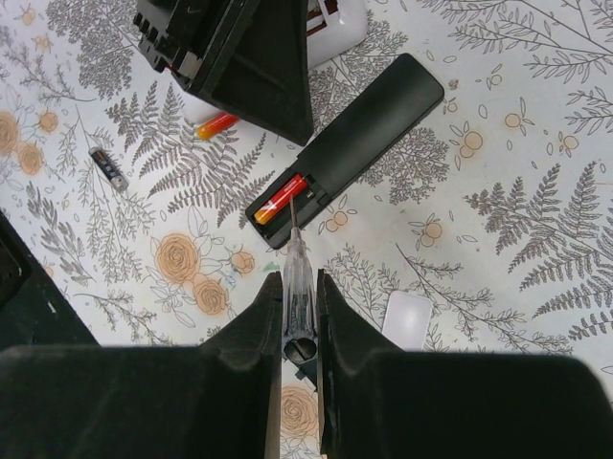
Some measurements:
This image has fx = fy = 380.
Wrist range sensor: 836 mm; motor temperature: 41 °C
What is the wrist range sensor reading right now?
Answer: The wrist range sensor reads 836 mm.
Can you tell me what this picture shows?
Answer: A gripper's pointed tip reaches into an open black device holding a red and orange battery, on a white surface printed with ferns and flowers, with another black gripper-like part and a few small objects nearby.
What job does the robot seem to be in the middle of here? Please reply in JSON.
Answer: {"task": "handling a small red and orange battery in the open compartment of a black device"}
Check whether the distance from the camera to the spot at pixel 264,432 is below 10 cm.
Answer: Yes
